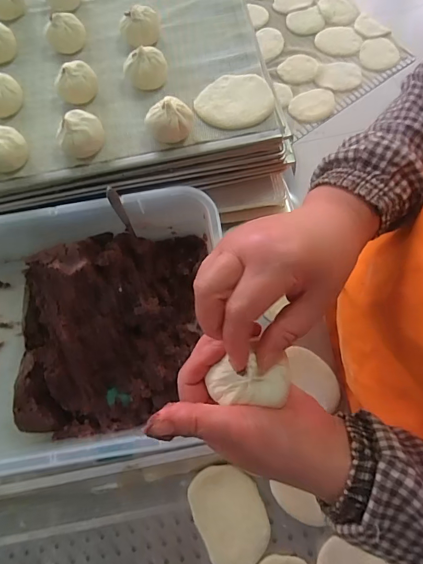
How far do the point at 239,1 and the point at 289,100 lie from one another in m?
0.271

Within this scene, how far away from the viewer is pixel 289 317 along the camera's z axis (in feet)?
0.807

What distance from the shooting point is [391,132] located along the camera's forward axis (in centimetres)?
29.2

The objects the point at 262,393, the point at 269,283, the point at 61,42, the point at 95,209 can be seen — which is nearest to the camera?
the point at 269,283

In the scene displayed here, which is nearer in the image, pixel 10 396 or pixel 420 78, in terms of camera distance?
pixel 420 78

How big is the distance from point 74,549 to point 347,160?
0.509m

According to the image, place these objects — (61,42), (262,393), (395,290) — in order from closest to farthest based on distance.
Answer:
(262,393)
(395,290)
(61,42)

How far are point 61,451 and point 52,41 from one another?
1.723 feet

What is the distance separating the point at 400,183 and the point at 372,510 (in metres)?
0.210

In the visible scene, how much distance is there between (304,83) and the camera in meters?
0.798

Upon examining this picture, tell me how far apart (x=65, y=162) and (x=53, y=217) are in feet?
0.245

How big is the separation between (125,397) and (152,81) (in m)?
0.416

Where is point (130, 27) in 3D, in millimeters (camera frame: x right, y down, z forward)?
(-113, -355, 503)

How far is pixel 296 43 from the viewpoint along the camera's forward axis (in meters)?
0.832

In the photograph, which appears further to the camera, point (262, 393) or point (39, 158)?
point (39, 158)

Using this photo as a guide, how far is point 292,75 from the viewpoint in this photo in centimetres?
80.0

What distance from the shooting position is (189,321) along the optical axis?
537 millimetres

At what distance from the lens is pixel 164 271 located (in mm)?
540

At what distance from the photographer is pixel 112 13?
1.814 ft

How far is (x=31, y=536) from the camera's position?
48.3 cm

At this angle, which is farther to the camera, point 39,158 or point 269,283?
point 39,158

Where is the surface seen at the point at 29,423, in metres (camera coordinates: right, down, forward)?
(-0.220, 0.166, 0.486)

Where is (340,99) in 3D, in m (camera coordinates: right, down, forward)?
(0.271, -0.390, 0.783)
